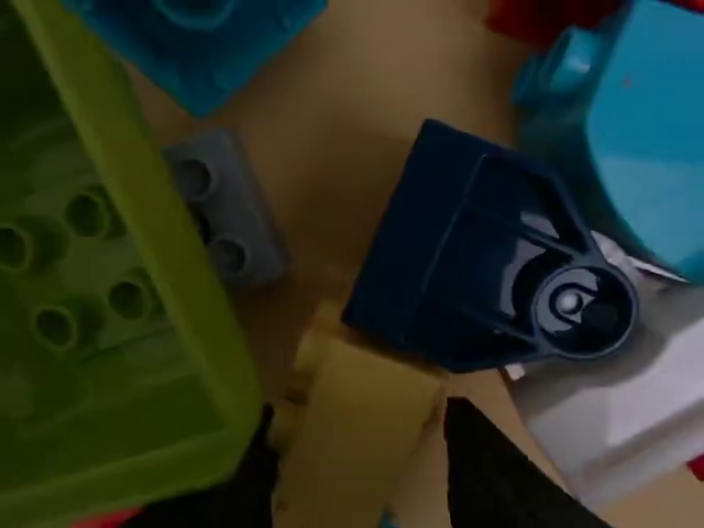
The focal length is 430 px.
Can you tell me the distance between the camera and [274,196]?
100mm

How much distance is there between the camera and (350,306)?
0.228 ft

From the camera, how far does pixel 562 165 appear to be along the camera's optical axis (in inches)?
2.80

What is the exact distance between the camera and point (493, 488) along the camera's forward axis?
6.4cm

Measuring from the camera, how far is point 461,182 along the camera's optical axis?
0.214 ft

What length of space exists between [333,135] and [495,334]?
0.056 meters

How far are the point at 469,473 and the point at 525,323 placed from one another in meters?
0.031

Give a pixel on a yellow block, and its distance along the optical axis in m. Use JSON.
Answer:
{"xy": [365, 432], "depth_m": 0.072}

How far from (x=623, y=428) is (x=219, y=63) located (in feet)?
0.295

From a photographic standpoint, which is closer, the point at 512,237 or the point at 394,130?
the point at 512,237

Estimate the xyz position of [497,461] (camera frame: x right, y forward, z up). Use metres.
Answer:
(0.021, 0.066, -0.030)

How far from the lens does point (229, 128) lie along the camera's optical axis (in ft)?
0.319

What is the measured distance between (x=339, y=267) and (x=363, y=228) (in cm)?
1.1

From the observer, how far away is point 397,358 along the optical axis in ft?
0.231

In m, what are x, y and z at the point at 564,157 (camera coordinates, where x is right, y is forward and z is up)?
(0.033, 0.069, 0.018)

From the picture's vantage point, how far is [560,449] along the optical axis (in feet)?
0.213

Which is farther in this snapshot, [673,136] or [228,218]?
[228,218]
